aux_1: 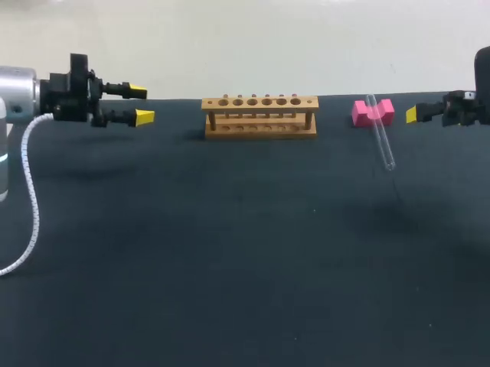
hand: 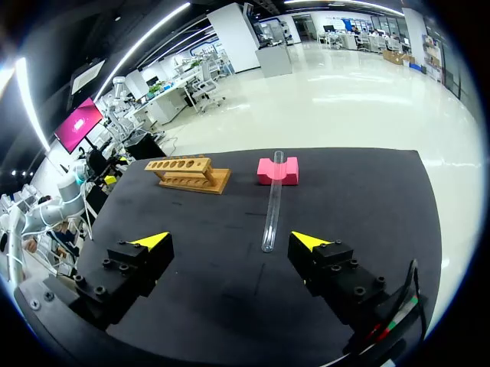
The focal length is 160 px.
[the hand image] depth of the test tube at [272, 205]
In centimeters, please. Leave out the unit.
29.2

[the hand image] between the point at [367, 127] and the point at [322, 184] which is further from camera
point at [367, 127]

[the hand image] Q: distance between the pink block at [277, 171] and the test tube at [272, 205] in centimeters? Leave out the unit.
7.2

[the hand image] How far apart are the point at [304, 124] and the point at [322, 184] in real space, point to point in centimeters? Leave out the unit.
163.5

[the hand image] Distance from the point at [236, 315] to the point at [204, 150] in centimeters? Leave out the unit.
197.9

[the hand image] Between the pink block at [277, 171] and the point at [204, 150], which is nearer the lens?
pink block at [277, 171]

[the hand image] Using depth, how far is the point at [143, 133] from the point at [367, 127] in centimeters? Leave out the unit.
300.0

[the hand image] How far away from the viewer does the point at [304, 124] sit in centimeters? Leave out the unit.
166.2

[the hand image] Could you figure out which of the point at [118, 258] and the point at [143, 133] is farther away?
point at [143, 133]

